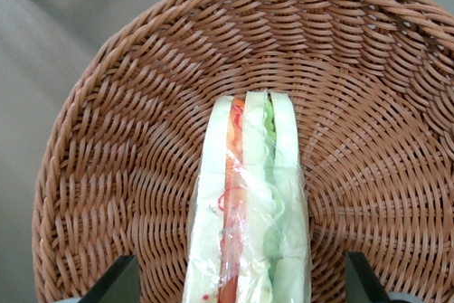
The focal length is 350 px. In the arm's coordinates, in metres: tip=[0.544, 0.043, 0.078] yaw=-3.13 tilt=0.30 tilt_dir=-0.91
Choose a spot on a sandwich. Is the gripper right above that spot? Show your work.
Sandwich: at (250, 214)
Where the gripper would land: (239, 242)
Offset right in the picture ≈ 0.007 m
Offset up in the picture ≈ 0.016 m
Picture right, in the arm's axes = (cos(yaw), sin(yaw)) = (cos(-3.13), sin(-3.13)) = (-1.000, -0.012)
Picture up, in the arm's axes = (-sin(yaw), cos(yaw)) = (0.012, -1.000)
Move = offset right × picture right + offset up × picture up = 0.007 × (-1.000, -0.012) + 0.016 × (0.012, -1.000) = (-0.007, -0.016) m
Goal = tip + move = (0.544, 0.043) + (-0.007, -0.016) = (0.537, 0.027) m
Length of the move = √((-0.007)² + (-0.016)²) = 0.017 m
Lined up (within 0.02 m)? 0.017 < 0.02, so yes
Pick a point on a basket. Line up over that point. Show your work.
Basket: at (409, 89)
Where the gripper would land: (239, 242)
Offset right in the picture ≈ 0.091 m
Offset up in the picture ≈ 0.080 m
Picture right, in the arm's axes = (cos(yaw), sin(yaw)) = (cos(-3.13), sin(-3.13)) = (-1.000, -0.012)
Picture up, in the arm's axes = (-sin(yaw), cos(yaw)) = (0.012, -1.000)
Move = offset right × picture right + offset up × picture up = 0.091 × (-1.000, -0.012) + 0.080 × (0.012, -1.000) = (-0.090, -0.081) m
Goal = tip + move = (0.544, 0.043) + (-0.090, -0.081) = (0.454, -0.038) m
Length of the move = √((-0.090)² + (-0.081)²) = 0.121 m
Lined up before the move (within 0.02 m)? 0.121 ≥ 0.02, so no
